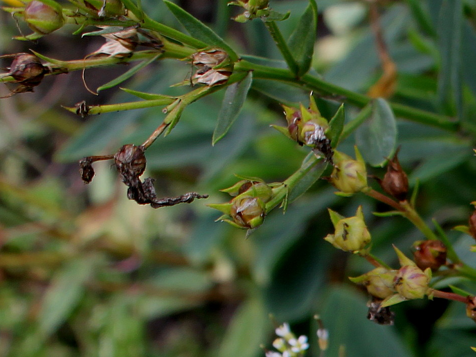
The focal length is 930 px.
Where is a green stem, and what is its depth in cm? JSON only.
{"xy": [124, 106], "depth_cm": 14.3}
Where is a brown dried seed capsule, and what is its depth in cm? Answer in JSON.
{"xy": [395, 179], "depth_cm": 16.2}
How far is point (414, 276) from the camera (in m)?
0.150
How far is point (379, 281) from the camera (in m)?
0.155
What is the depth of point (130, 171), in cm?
14.4
